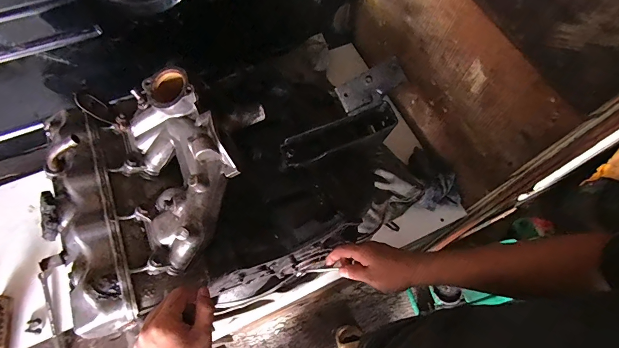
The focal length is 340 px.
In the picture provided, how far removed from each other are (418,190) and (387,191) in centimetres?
6.6

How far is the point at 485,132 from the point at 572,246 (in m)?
0.304

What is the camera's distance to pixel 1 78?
758 mm

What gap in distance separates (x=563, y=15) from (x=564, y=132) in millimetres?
164

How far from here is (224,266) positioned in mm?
462

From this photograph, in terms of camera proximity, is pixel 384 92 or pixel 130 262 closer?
pixel 130 262

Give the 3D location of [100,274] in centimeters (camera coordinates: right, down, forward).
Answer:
(-24.7, 11.8, 40.5)

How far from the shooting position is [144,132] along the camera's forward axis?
472mm

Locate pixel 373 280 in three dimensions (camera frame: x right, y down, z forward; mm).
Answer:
(86, 145, 463)

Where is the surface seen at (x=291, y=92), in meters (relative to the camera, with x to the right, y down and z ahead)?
(-0.033, -0.150, 0.629)

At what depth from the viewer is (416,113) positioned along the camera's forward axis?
79.8 cm

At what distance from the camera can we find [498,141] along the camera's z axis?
1.997 ft

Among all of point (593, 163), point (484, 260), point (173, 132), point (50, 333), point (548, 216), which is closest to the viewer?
point (484, 260)

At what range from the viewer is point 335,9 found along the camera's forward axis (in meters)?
0.816

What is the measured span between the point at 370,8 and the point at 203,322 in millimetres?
750

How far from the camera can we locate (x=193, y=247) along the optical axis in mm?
414

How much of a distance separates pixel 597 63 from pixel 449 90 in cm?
27.1

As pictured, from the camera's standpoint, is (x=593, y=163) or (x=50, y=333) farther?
(x=593, y=163)

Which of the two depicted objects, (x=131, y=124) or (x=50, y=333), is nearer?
(x=131, y=124)

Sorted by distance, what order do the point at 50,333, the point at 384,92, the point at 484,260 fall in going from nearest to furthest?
the point at 484,260
the point at 384,92
the point at 50,333

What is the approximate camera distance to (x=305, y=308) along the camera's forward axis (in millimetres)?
1283

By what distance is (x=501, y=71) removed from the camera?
54.0 centimetres
